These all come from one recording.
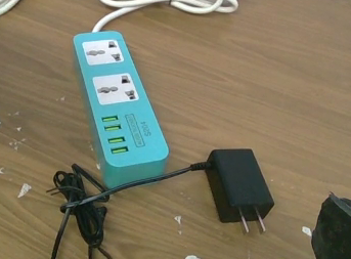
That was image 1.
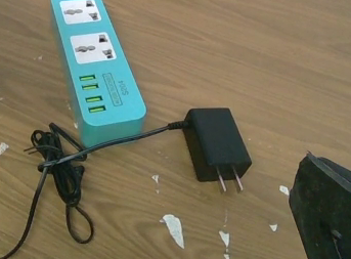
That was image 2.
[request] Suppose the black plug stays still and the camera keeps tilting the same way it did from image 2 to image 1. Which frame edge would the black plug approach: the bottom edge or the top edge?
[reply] The bottom edge.
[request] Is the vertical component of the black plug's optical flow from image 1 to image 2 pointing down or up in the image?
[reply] Up.
